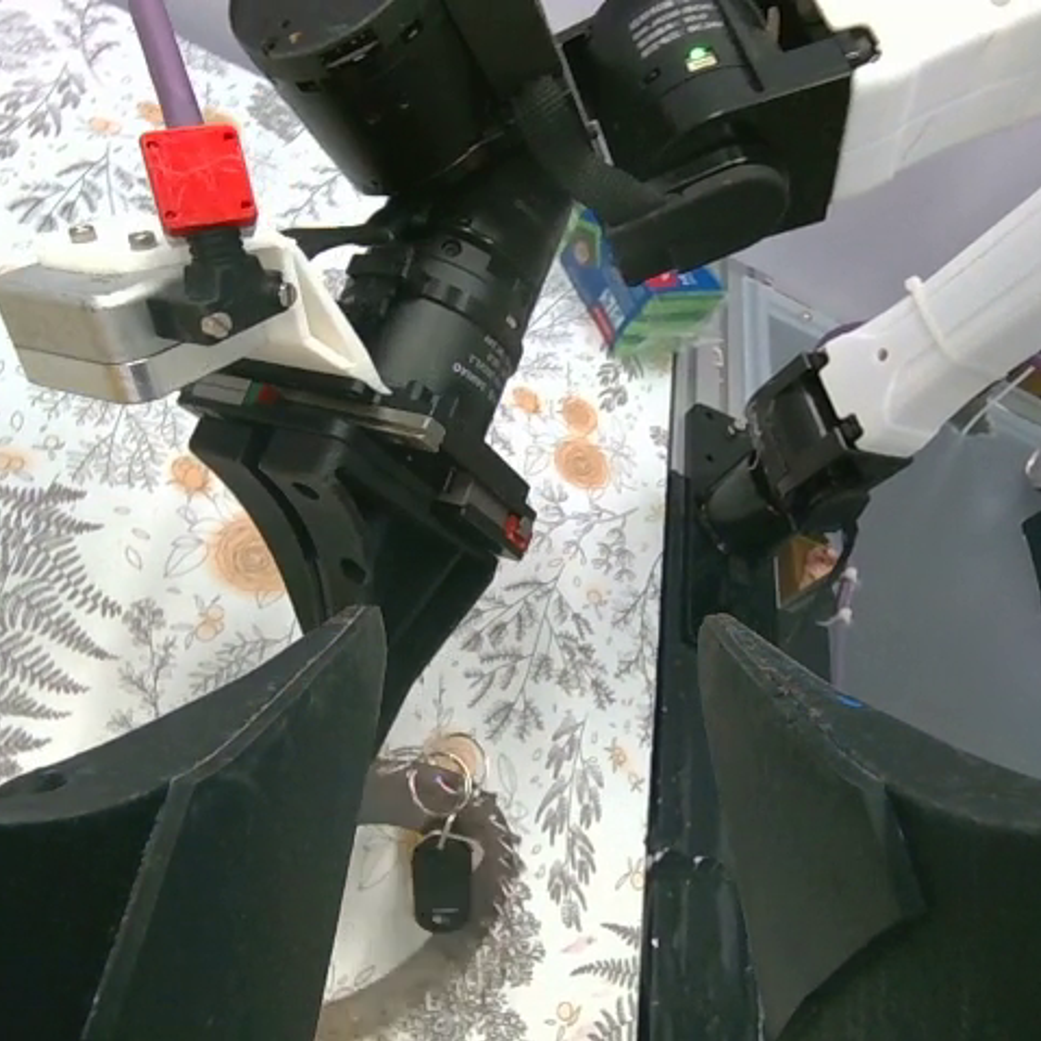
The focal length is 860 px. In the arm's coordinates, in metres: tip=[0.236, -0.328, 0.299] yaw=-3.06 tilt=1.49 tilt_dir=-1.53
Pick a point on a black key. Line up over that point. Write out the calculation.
Black key: at (440, 863)
Going straight down, the gripper lands at: (268, 913)
Gap right in the image: about 0.066 m
Gap up in the image: about 0.022 m
Image right, in the arm's axes = (cos(yaw), sin(yaw)) = (cos(-3.06), sin(-3.06)) = (-0.997, -0.082)
Image up, in the arm's axes = (-sin(yaw), cos(yaw)) = (0.082, -0.997)
Move = gap right * image right + gap up * image up = 0.066 * (-0.997, -0.082) + 0.022 * (0.082, -0.997) = (-0.064, -0.027) m
New position = tip + move = (0.236, -0.328) + (-0.064, -0.027) = (0.172, -0.355) m
Length of the move = sqrt((-0.064)^2 + (-0.027)^2) = 0.069 m
Lined up already (within 0.02 m)? 0.069 >= 0.02, so no
